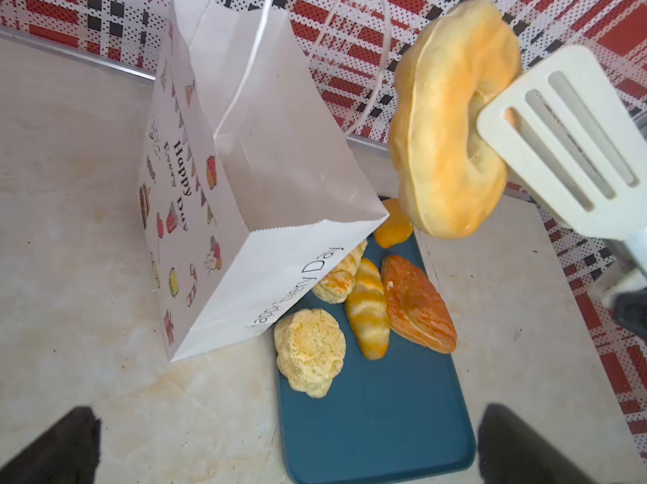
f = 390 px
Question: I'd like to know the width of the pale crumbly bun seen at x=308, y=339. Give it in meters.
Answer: roughly 0.082 meters

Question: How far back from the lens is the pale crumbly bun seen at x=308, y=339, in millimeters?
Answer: roughly 444 millimeters

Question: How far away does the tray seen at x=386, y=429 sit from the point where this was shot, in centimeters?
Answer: roughly 47.9 centimeters

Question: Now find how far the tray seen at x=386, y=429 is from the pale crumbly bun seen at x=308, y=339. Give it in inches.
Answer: roughly 6.1 inches

